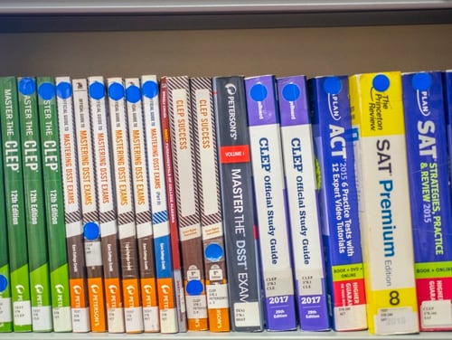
Would the surface at (326, 250) be more than 40 centimetres from the camera in this shot?
Yes

How much distance separates the camera from the green book @ (35, 205)?
Around 95.8 centimetres

Do you think the surface at (56, 62) or the library label sticker @ (396, 320) is closer to the camera?
The library label sticker @ (396, 320)

Say the depth of the blue book spine @ (270, 203).
Around 94.6 centimetres

What distance separates the book spine @ (383, 202) from the camera?
Around 93.3 centimetres

Give me the direct distance from the book spine @ (383, 202) to the green book @ (35, 205).
Around 37.3 centimetres

Say the depth of the black peterson's book @ (238, 204).
Around 94.8 centimetres

